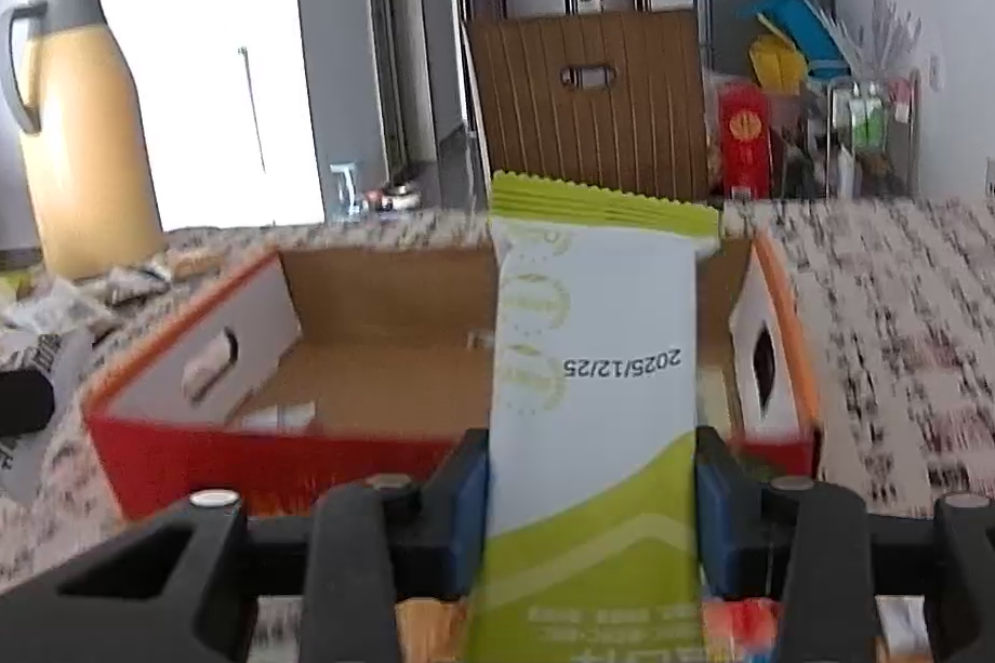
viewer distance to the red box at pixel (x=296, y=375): 0.50 metres.
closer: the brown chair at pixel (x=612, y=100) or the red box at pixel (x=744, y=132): The brown chair.
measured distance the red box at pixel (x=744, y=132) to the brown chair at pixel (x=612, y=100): 0.81 metres.
